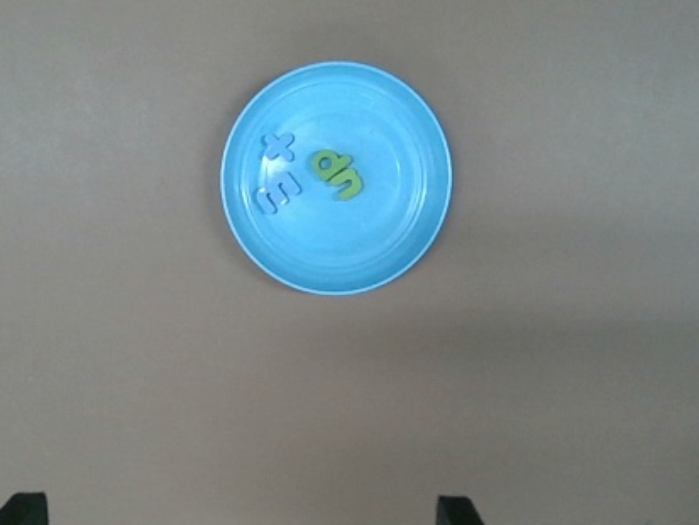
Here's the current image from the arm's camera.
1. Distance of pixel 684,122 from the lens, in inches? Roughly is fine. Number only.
25
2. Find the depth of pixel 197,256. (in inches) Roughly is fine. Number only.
23
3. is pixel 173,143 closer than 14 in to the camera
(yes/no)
No.
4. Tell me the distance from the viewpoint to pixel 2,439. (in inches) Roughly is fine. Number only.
24
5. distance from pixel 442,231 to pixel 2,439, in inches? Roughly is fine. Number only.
18
